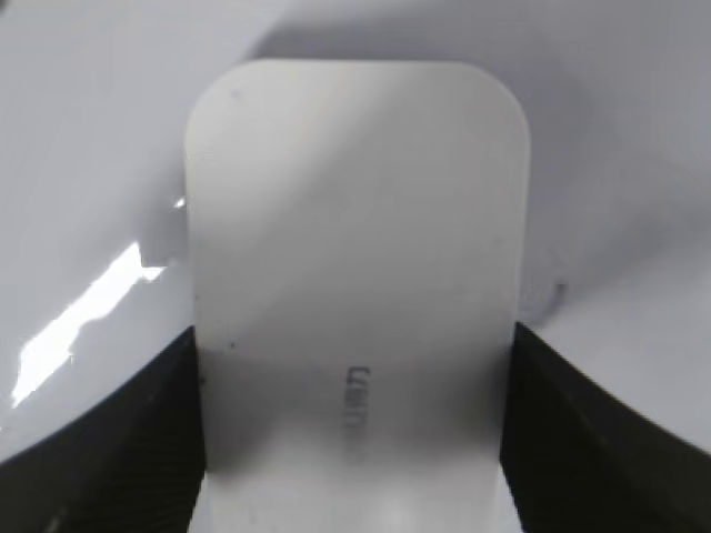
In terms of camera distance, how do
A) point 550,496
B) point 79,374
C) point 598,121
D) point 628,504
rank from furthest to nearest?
point 79,374 → point 598,121 → point 550,496 → point 628,504

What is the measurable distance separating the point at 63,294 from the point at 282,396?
0.076 metres

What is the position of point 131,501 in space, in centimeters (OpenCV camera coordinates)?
(-3.1, 3.5, 7.6)

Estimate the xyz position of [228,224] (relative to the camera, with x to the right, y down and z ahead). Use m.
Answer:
(-0.024, -0.004, 0.100)

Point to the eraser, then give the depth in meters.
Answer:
(356, 301), 0.104 meters

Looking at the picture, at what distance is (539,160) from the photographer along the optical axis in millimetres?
135

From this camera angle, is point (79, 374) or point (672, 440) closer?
point (672, 440)

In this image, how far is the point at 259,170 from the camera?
98mm

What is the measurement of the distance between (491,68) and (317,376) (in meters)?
0.082

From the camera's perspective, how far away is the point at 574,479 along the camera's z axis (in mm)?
78

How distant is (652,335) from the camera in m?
0.142

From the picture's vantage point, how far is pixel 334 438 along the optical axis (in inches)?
4.34

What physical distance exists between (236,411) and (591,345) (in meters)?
0.093

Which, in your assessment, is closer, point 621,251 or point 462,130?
point 462,130

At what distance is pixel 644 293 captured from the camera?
14.0 centimetres

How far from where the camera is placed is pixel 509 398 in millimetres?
105

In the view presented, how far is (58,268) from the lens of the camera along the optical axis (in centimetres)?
14.5

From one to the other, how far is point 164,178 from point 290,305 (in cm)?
5.7
